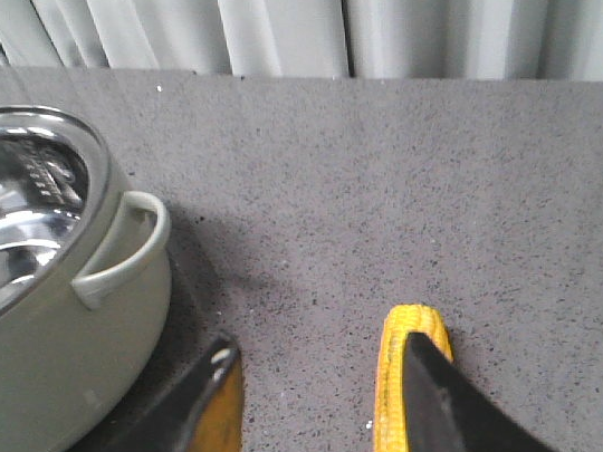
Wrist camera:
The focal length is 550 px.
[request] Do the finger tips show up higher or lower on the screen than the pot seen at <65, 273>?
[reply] In the shot, the finger tips appear lower than the pot seen at <65, 273>.
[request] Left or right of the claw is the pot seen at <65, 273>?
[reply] Compared with the jaws, the pot seen at <65, 273> is off to the left.
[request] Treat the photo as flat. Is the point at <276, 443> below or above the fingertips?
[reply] In the photo, the point at <276, 443> is below the fingertips.
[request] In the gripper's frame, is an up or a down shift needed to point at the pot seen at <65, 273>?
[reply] To aim directly at the pot seen at <65, 273>, the end effector must shift, in its own frame, down.
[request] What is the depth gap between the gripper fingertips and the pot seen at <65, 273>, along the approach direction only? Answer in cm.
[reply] Measured along the approach axis, the fingertips are short of the pot seen at <65, 273> by 15.6 cm.
